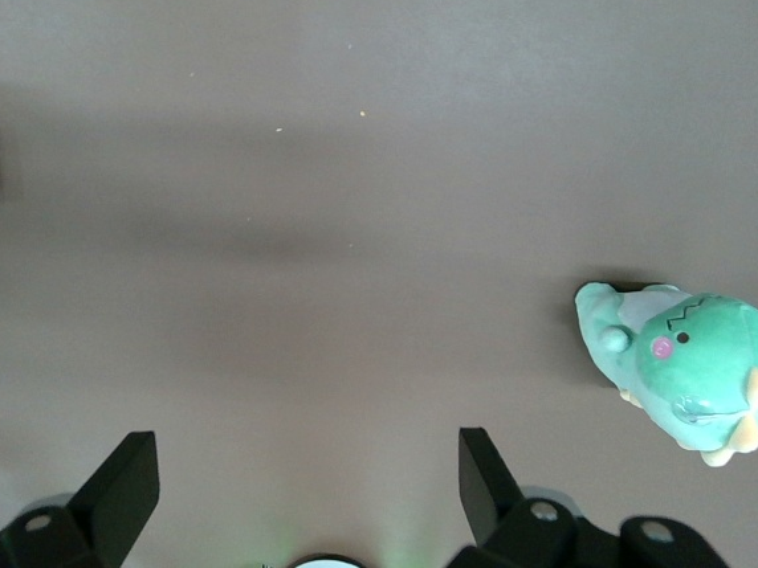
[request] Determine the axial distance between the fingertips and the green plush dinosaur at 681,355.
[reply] around 0.212 meters
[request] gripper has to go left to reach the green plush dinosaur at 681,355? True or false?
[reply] false
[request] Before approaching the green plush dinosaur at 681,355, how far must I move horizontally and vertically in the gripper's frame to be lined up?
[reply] right 0.268 meters / down 0.043 meters
